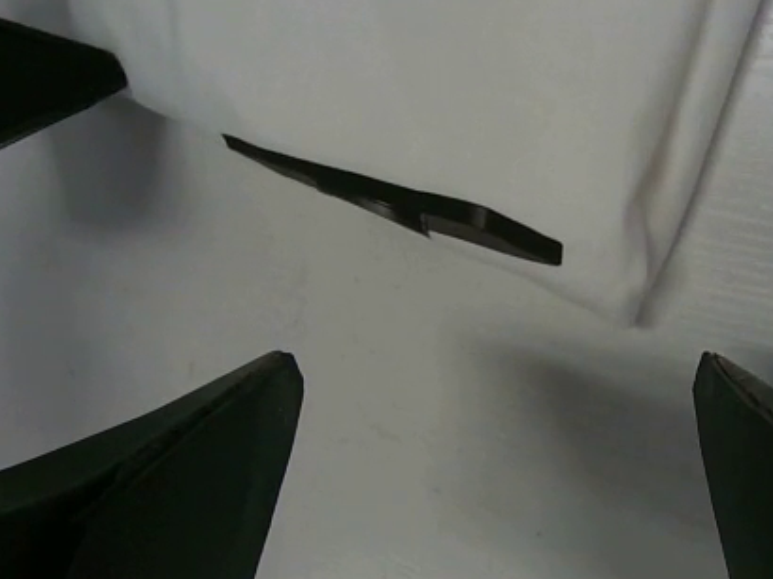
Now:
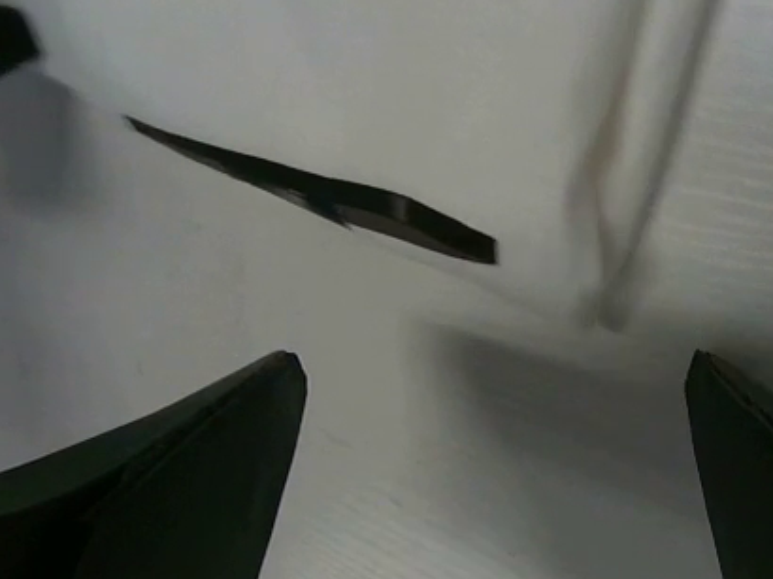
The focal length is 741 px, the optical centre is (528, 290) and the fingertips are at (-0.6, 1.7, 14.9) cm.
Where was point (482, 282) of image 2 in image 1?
[543, 283]
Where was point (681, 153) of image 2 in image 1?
[711, 182]
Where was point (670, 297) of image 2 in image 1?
[696, 301]
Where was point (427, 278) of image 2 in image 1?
[488, 285]
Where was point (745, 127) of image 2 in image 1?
[763, 163]
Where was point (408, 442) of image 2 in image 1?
[453, 434]
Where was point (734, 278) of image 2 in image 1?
[749, 285]
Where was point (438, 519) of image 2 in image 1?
[475, 506]
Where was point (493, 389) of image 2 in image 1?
[546, 388]
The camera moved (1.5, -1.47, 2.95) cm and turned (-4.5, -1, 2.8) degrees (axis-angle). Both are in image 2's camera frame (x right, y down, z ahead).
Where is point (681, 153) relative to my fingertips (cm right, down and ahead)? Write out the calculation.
In image 1: (711, 182)
Lens distortion: small
Corrected for the turn = (711, 182) rotated by (4.5, 1, -2.8) degrees = (721, 112)
Disparity in y = 112 - 153 = -41 px
Pixels from centre = 112 - 290 = -178 px
Depth = (focal length · move down - pixels from centre · move ahead) / disparity = (741 · (-1.47) - (-178) · 2.95) / (-41) = (-1089.27 - (-525.1)) / (-41) = -564.17 / (-41) = 13.8 cm
Right of the camera = (x - centre x) · depth / focal length = (681 - 528) · 13.8 / 741 = 2.8 cm
Down from the camera = (y - centre y) · depth / focal length = (153 - 290) · 13.8 / 741 = -2.6 cm
Offset = (right, down, depth) - fingertips = (2.8, -2.6, 13.8) - (-0.6, 1.7, 14.9) = (3.4, -4.3, -1.1) cm
Between the fingers? no
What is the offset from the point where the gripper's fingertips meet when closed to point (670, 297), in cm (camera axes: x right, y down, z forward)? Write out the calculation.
In image 1: (696, 301)
Lens distortion: small
Corrected for the turn = (696, 301) rotated by (4.5, 1, -2.8) degrees = (709, 234)
Disparity in y = 234 - 297 = -63 px
Pixels from centre = 234 - 290 = -56 px
Depth = (focal length · move down - pixels from centre · move ahead) / disparity = (741 · (-1.47) - (-56) · 2.95) / (-63) = (-1089.27 - (-165.2)) / (-63) = -924.07 / (-63) = 14.7 cm
Right of the camera = (x - centre x) · depth / focal length = (670 - 528) · 14.7 / 741 = 2.8 cm
Down from the camera = (y - centre y) · depth / focal length = (297 - 290) · 14.7 / 741 = 0.1 cm
Offset = (right, down, depth) - fingertips = (2.8, 0.1, 14.7) - (-0.6, 1.7, 14.9) = (3.4, -1.6, -0.2) cm
Between the fingers? maybe
